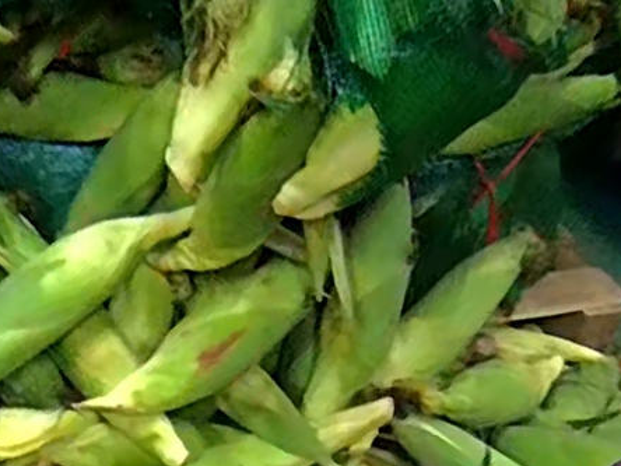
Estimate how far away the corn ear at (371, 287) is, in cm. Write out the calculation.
Edges: (397, 184), (332, 413)
True size ≈ 24.5 cm
Size in the image = √((397 − 332)² + (413 − 184)²) = 238 px
Focal length ≈ 780 px
Depth = focal length × true size / size in the image = 780 × 24.5 / 238 = 80.3 cm
